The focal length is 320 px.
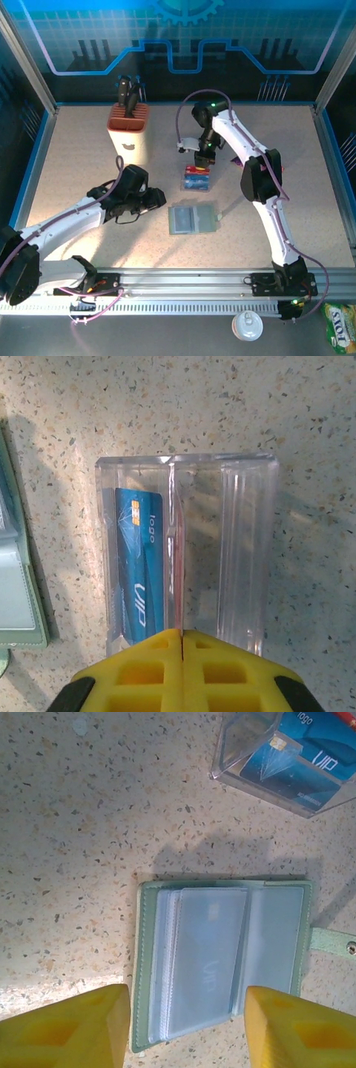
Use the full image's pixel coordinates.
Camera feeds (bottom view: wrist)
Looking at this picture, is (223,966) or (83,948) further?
(223,966)

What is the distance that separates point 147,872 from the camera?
185 millimetres

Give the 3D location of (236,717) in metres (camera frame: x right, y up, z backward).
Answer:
(0.036, 0.109, -0.197)

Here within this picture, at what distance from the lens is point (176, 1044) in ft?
0.711

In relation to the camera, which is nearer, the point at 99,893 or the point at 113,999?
the point at 113,999

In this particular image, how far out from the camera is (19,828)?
146mm

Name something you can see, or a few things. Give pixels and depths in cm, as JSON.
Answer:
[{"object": "worktop", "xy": [27, 837], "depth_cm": 14.8}, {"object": "metal snap", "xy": [352, 949], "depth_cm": 25.3}, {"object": "wallet", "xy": [225, 1016], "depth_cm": 22.1}]

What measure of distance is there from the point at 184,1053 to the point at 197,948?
82 millimetres

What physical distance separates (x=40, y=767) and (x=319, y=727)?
15.8cm

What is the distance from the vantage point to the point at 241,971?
0.747ft

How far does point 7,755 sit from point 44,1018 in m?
0.119

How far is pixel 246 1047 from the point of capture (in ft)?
0.845

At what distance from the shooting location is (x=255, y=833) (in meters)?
0.224

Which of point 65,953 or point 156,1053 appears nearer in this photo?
point 65,953

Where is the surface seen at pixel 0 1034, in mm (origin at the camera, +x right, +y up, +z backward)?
(-36, -29, -64)

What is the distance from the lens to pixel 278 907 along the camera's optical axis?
239mm

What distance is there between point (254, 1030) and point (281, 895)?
0.559 ft

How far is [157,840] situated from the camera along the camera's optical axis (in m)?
0.184
